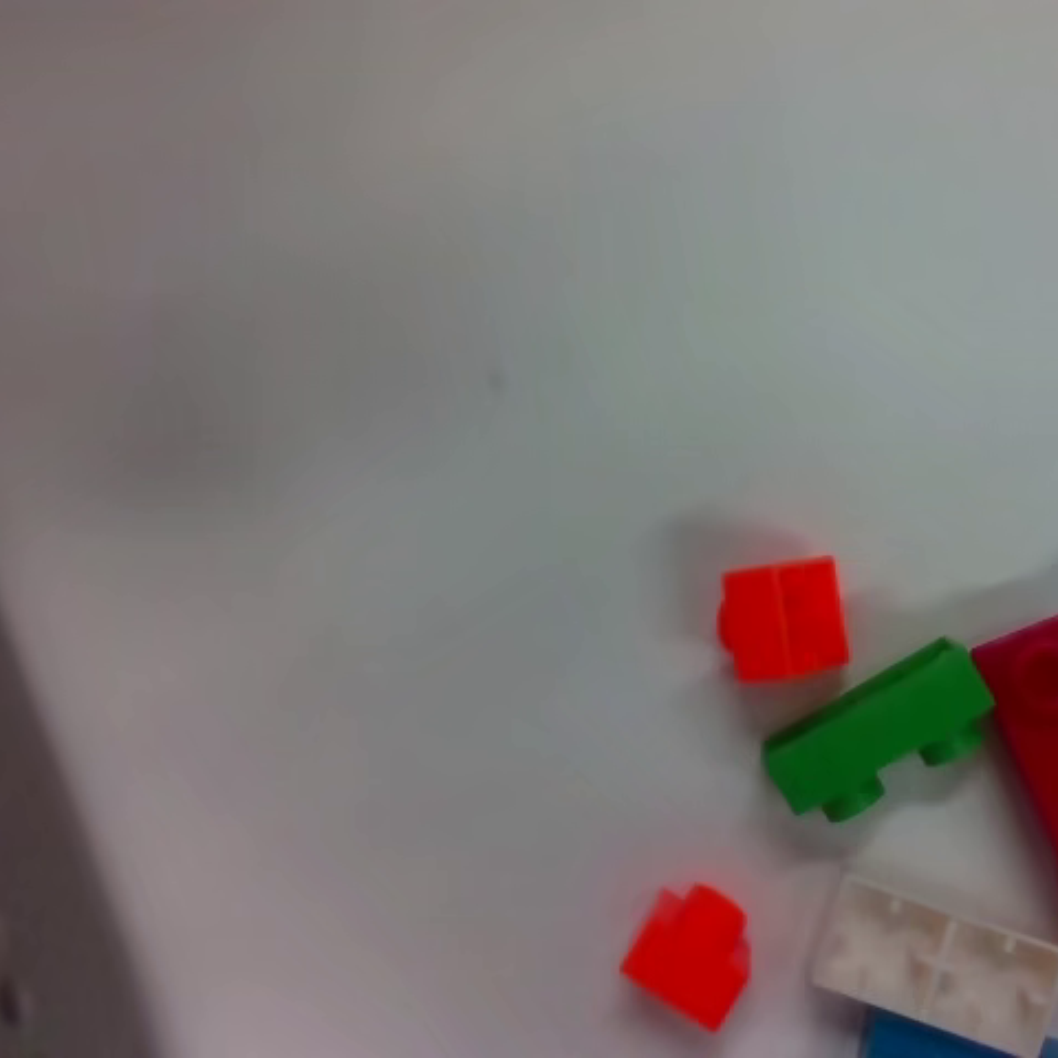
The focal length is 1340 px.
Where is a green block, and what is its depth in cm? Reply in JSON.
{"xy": [926, 704], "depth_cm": 18.1}
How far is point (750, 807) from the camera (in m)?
0.196
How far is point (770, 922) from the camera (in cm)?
19.6
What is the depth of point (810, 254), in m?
0.198
